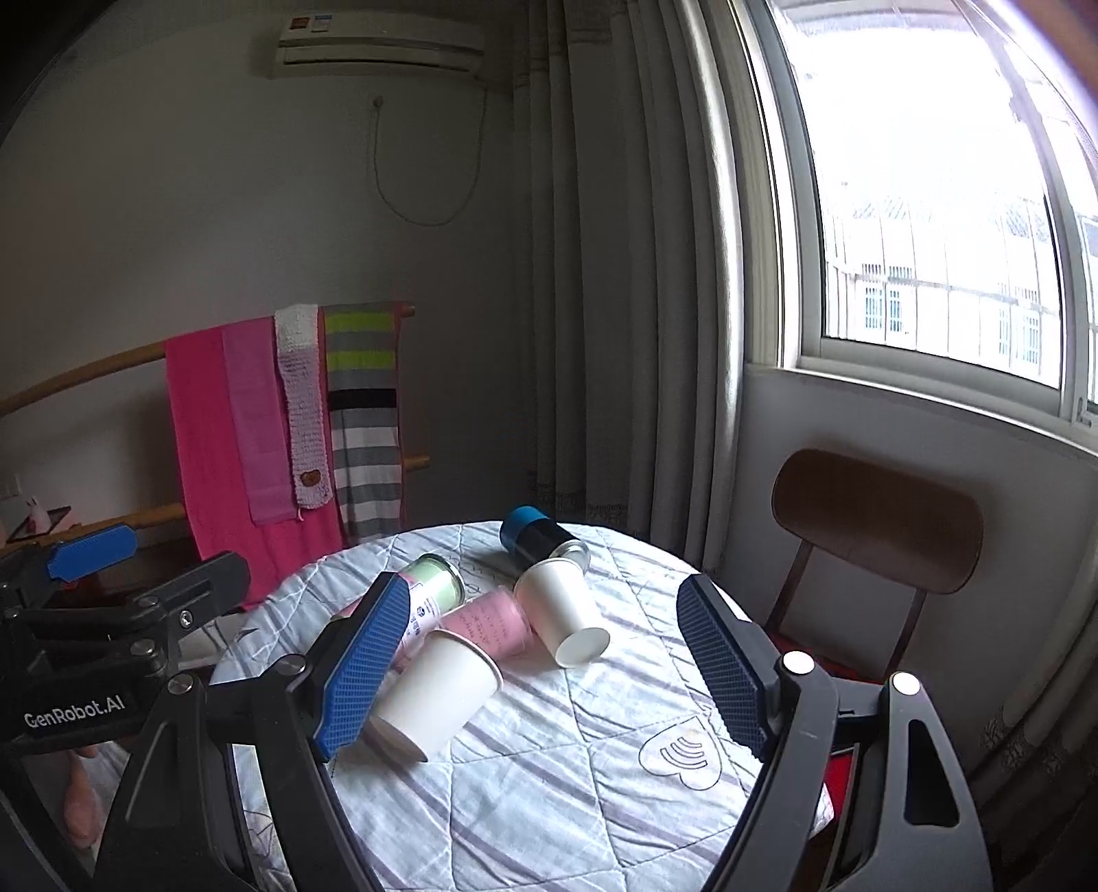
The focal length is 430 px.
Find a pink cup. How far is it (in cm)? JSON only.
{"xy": [489, 621], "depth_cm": 34.1}
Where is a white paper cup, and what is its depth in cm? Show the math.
Position in the image: (554, 595)
Opposite edges: (534, 629), (592, 596)
Size in the image = sqrt((592 - 534)**2 + (629 - 596)**2) = 67 px
Actual size ~ 5.9 cm
Distance from the camera = focal length * actual size / size in the image = 430 * 5.9 / 67 = 37.9 cm
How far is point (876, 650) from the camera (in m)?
0.598
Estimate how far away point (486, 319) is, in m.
1.504
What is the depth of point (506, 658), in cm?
35.5
